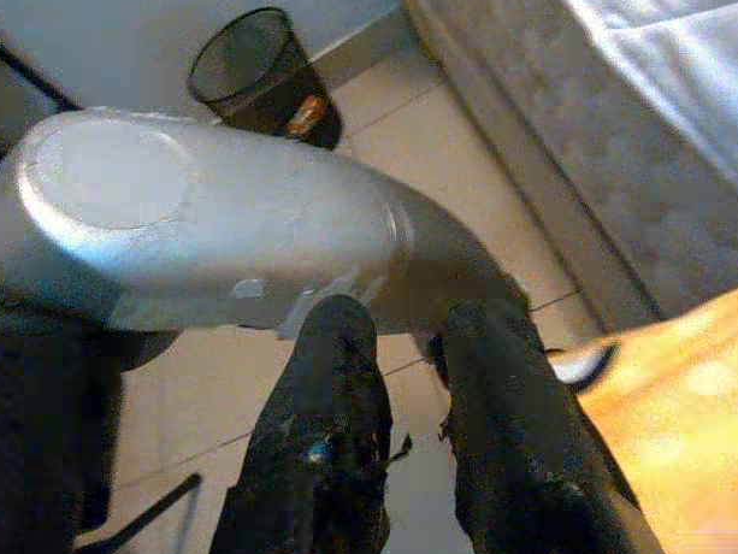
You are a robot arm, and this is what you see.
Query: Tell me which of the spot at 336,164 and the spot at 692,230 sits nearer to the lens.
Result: the spot at 336,164
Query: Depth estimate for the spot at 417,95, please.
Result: roughly 107.8 cm
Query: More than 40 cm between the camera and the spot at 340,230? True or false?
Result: false
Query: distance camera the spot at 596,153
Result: roughly 39.3 cm
